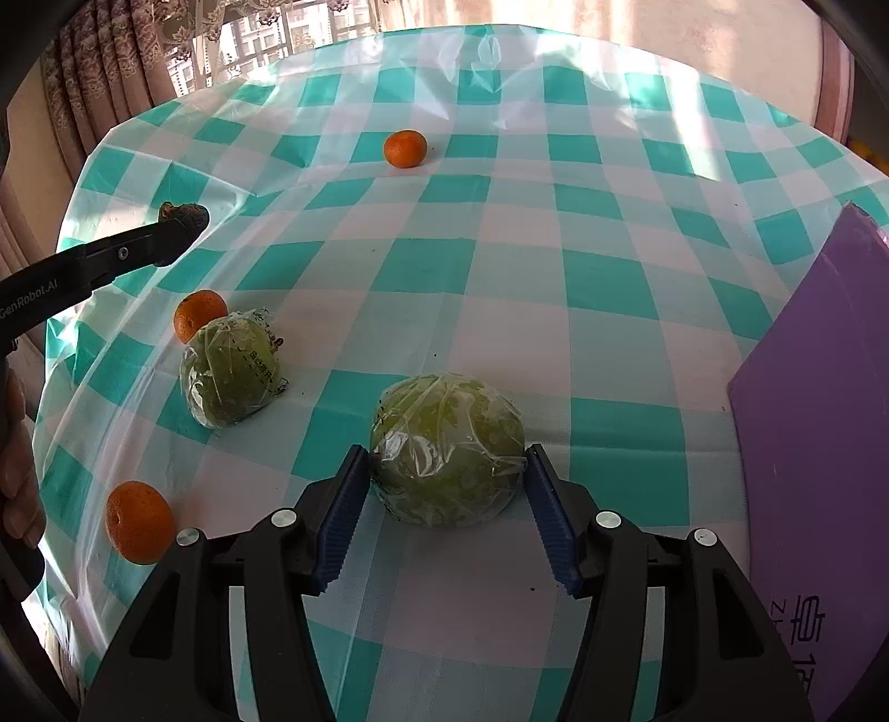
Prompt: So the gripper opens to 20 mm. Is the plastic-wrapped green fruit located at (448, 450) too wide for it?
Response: yes

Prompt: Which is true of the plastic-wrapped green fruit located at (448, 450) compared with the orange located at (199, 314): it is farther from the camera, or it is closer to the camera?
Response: closer

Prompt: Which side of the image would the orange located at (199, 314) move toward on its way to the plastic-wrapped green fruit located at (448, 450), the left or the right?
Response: right

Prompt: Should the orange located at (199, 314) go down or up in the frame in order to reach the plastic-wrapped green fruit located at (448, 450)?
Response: down

